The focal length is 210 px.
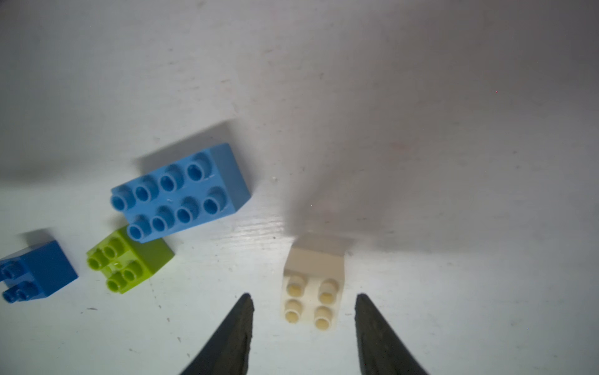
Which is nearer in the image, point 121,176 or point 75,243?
point 121,176

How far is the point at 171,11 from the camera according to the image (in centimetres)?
9.7

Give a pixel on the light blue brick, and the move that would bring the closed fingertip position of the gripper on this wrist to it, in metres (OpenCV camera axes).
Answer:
(181, 192), offset (-0.059, -0.048, 0.009)

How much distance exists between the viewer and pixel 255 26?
3.73 inches

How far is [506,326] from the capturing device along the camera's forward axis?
0.124 meters

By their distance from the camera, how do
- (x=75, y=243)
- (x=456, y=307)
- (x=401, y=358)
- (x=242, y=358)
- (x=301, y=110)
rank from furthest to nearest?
(x=75, y=243) > (x=456, y=307) > (x=301, y=110) > (x=242, y=358) > (x=401, y=358)

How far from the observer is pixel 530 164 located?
0.318ft

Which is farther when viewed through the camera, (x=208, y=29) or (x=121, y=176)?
(x=121, y=176)

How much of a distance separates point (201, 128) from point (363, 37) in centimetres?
8.9

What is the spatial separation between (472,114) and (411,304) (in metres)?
0.103

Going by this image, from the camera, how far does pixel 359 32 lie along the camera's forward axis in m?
0.091

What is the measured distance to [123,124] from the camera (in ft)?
0.385

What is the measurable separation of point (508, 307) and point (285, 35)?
0.595ft

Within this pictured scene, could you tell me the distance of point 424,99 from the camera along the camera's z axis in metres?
0.095

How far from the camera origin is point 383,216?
0.375 feet

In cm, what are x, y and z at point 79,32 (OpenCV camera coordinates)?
(-11.1, -7.3, 10.6)

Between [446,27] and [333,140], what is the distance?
0.062 metres

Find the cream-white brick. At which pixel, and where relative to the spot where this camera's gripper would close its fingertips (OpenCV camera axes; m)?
(313, 266), offset (0.007, -0.010, 0.019)

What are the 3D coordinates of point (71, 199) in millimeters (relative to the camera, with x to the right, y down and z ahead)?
(-152, 8, 140)
